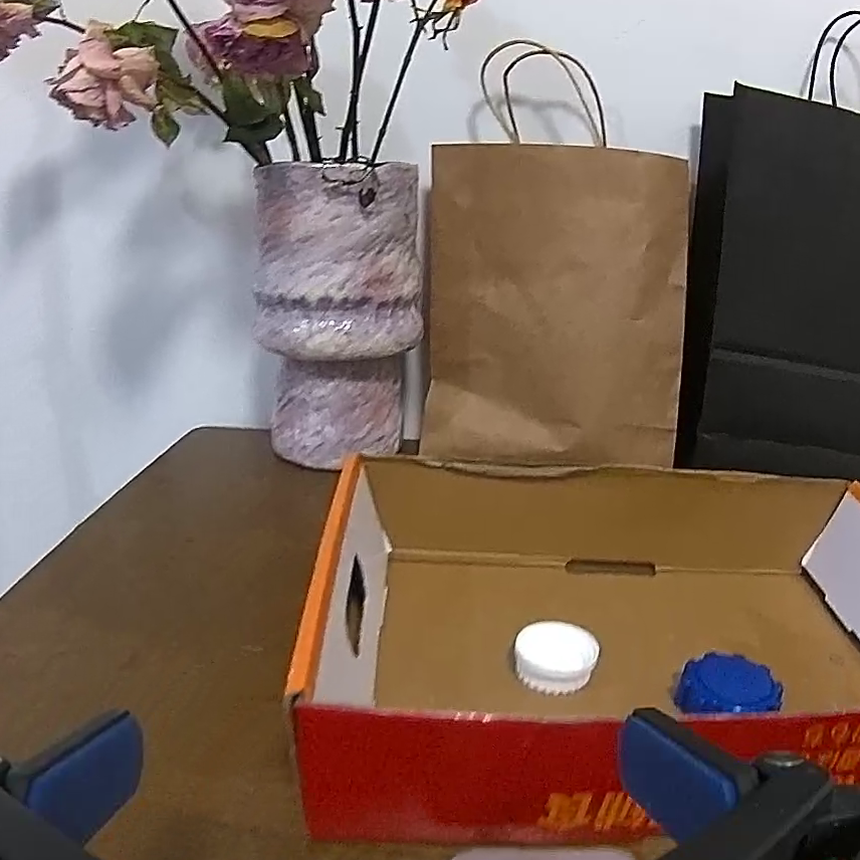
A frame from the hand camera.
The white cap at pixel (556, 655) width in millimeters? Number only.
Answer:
43
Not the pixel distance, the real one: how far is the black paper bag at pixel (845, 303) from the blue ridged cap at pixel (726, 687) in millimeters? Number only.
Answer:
332
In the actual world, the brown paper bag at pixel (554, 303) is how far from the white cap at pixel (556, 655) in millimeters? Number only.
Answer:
314
